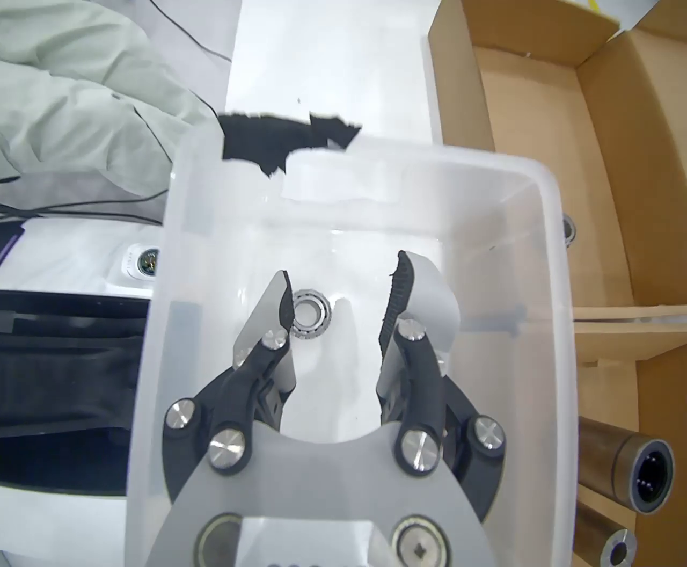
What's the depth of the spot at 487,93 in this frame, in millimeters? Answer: 259 millimeters
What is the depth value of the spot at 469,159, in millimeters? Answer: 133 millimeters
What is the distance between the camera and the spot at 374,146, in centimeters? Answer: 12.8 centimeters
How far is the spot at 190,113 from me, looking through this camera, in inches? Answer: 18.9 inches
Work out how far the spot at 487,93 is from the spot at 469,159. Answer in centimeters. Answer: 20.5 centimeters
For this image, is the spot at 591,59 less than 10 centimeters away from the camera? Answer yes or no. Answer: no
